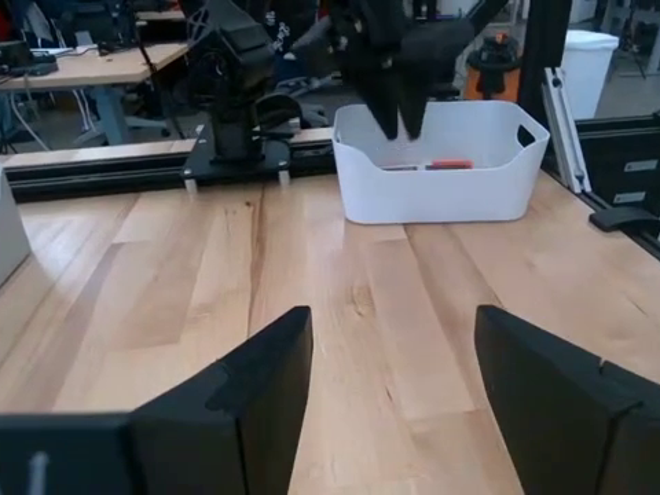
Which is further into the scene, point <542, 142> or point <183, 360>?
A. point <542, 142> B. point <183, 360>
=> A
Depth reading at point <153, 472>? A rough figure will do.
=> 4 centimeters
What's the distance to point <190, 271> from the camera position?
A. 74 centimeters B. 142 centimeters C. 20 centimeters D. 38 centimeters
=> D
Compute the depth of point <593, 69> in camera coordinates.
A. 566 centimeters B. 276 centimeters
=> B
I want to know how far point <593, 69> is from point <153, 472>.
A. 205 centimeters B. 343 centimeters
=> B
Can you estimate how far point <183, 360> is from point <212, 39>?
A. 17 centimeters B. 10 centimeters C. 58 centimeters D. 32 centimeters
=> D
